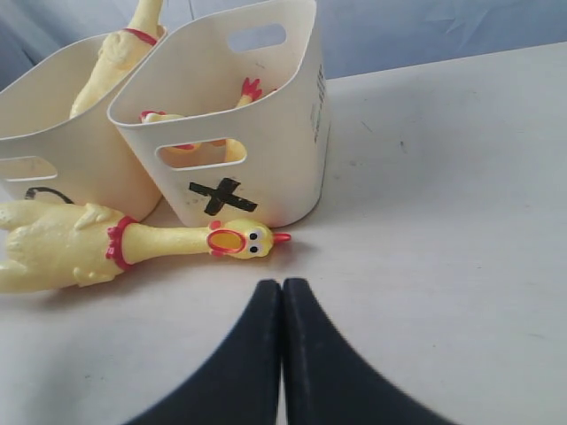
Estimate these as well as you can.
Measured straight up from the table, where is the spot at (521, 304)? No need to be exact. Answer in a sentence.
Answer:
It's 0 cm up.
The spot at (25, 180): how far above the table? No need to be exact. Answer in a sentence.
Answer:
It's 9 cm up.
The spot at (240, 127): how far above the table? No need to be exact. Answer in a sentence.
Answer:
It's 13 cm up.
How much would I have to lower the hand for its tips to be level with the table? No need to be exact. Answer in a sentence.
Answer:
The drop is 19 cm.
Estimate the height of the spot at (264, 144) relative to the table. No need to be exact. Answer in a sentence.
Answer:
Its height is 10 cm.
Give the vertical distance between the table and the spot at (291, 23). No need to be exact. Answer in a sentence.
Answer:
It's 12 cm up.
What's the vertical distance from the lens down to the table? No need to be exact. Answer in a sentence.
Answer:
The camera is at 29 cm.
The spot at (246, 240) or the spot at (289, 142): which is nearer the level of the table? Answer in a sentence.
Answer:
The spot at (246, 240) is lower.
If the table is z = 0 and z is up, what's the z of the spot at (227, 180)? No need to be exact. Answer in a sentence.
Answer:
Its height is 7 cm.
